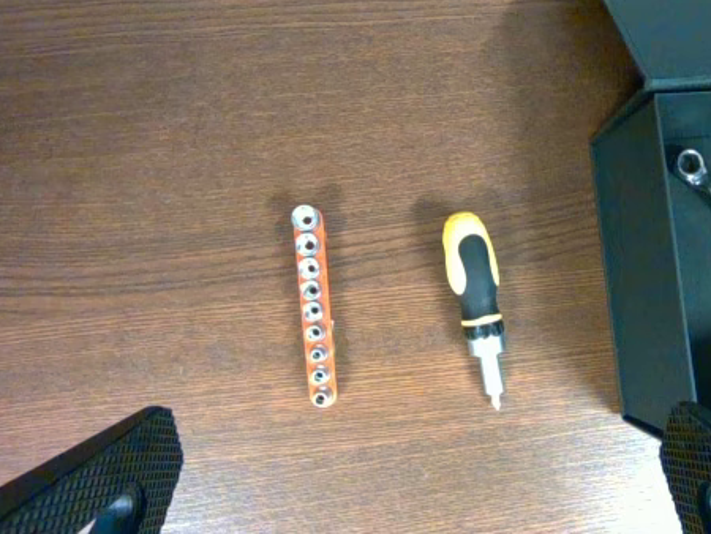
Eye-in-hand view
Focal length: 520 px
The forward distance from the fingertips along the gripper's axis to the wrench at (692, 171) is 25.5 cm.
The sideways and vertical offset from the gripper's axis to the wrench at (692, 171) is 17.6 cm right and 2.8 cm down.
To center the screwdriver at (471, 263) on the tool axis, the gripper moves 2.7 cm right and 6.4 cm down.
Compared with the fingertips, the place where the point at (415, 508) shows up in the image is lower.
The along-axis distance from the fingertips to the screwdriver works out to 19.3 cm.
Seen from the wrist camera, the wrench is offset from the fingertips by 17.6 cm right.
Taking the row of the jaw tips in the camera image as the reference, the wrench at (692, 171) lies above it.
